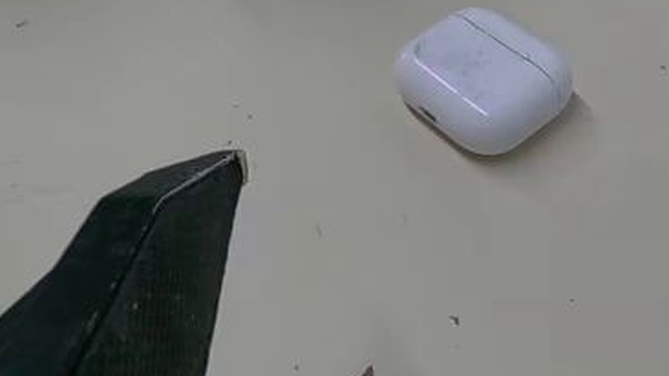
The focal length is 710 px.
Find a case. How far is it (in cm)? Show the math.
Location: (485, 79)
Edges: (422, 32), (543, 127)
Span in pixels = √((543 − 422)² + (127 − 32)²) = 154 px
True span ≈ 4.9 cm
Depth = focal length × true span / span in pixels = 710 × 4.9 / 154 = 22.6 cm
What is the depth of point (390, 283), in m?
0.189
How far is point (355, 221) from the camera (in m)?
0.204
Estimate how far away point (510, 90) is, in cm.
20.5
